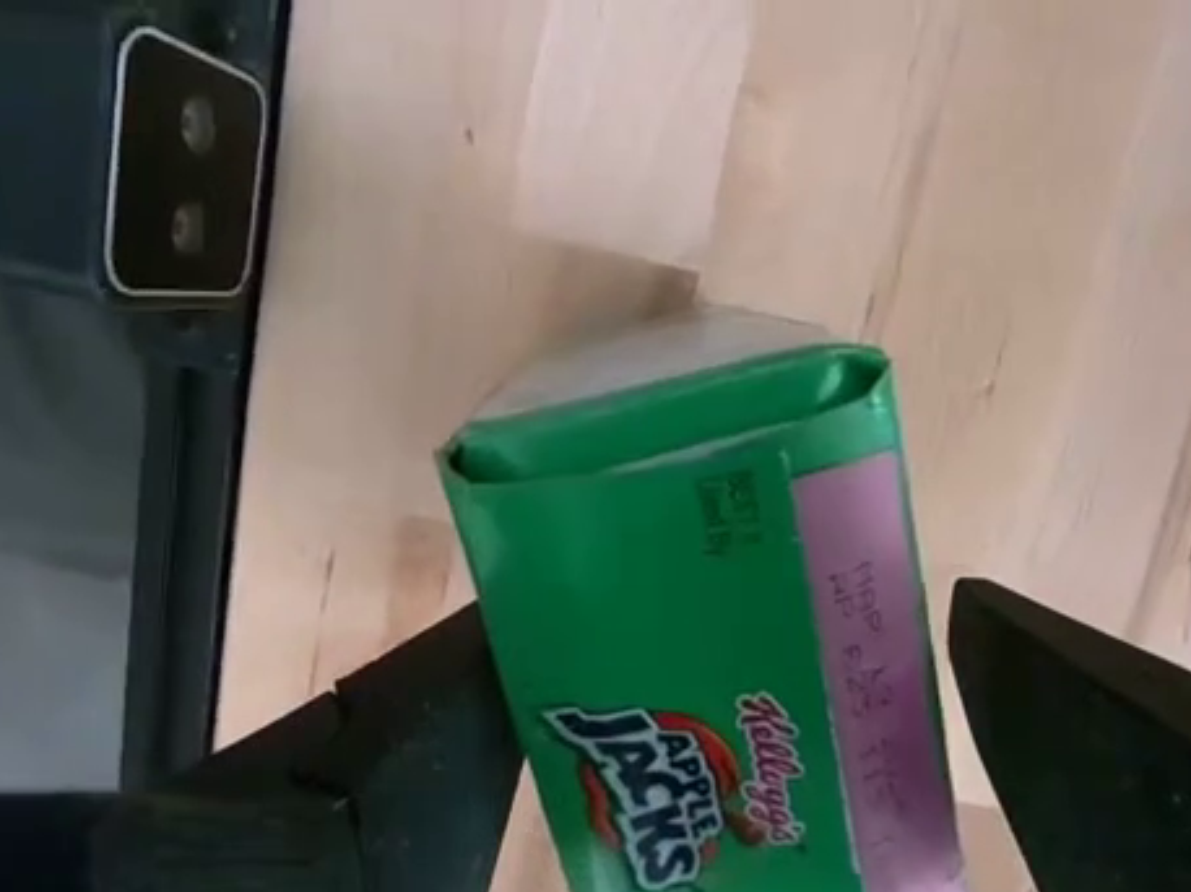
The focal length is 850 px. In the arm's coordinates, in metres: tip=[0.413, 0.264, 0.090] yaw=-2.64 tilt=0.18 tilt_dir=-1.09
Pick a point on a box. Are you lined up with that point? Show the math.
Box: at (685, 648)
Going straight down, the gripper lands at: (755, 614)
Gap right in the picture ≈ -0.010 m
Gap up in the picture ≈ 0.009 m (measured in the arm's xy plane; from this camera angle, the point appears below the landing spot)
Picture right, in the arm's axes = (cos(yaw), sin(yaw)) = (cos(-2.64), sin(-2.64)) = (-0.877, -0.481)
Picture up, in the arm's axes = (-sin(yaw), cos(yaw)) = (0.481, -0.877)
Move = gap right · picture right + gap up · picture up = -0.010 · (-0.877, -0.481) + 0.009 · (0.481, -0.877) = (0.013, -0.003) m
New position = tip + move = (0.413, 0.264) + (0.013, -0.003) = (0.426, 0.261) m
Distance to move = √(0.013² + (-0.003)²) = 0.013 m
Lined up (within 0.02 m)? 0.013 < 0.02, so yes
